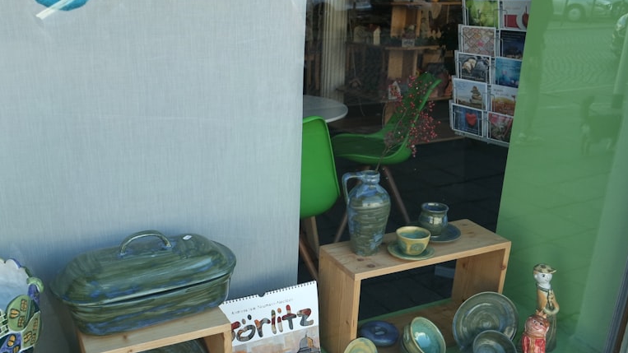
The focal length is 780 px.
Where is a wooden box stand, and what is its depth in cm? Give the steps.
Pixel: (355, 269)
Edges: (320, 307), (508, 254)
Size in pixels = sqrt((508 - 320)**2 + (307 - 254)**2) = 195 px
Physical size ~ 46.8 cm
Distance from the camera = focal length * physical size / size in pixels = 780 * 46.8 / 195 = 187.2 cm
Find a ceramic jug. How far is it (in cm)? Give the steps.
Pixel: (366, 211)
Edges: (364, 170), (368, 255)
Size in pixels = sqrt((368 - 364)**2 + (255 - 170)**2) = 85 px
Physical size ~ 19.2 cm
Distance from the camera = focal length * physical size / size in pixels = 780 * 19.2 / 85 = 176.2 cm
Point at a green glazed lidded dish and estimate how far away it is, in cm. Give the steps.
Pixel: (144, 281)
Edges: (58, 298), (234, 263)
Size in pixels = sqrt((234 - 58)**2 + (298 - 263)**2) = 179 px
Physical size ~ 33.8 cm
Distance from the camera = focal length * physical size / size in pixels = 780 * 33.8 / 179 = 147.3 cm
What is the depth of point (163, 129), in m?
1.583
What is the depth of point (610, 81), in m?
1.863
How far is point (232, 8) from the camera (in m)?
1.560
